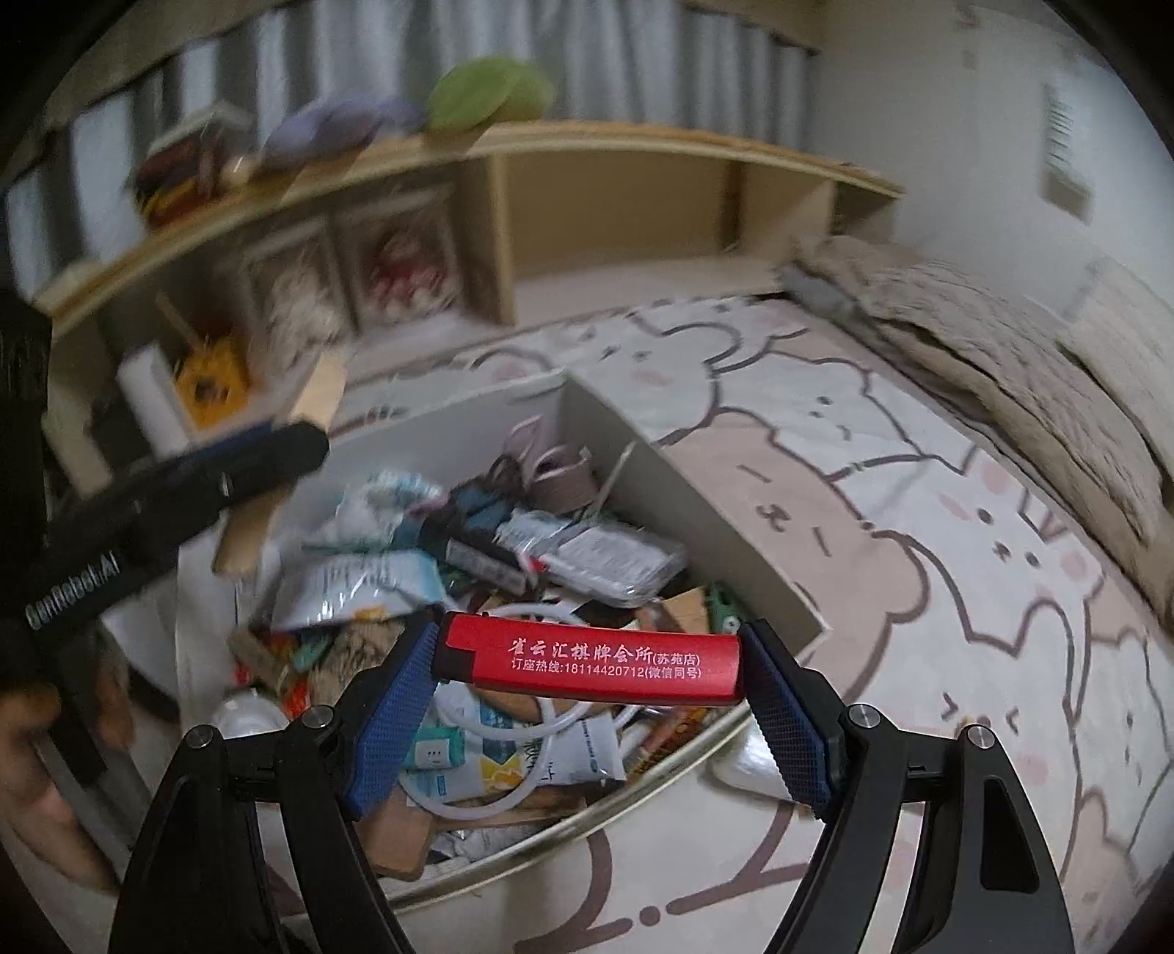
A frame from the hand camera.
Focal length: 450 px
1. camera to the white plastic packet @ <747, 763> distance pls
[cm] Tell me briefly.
21.6 cm, roughly.
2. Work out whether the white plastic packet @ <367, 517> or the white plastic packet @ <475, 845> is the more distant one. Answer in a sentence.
The white plastic packet @ <367, 517> is farther.
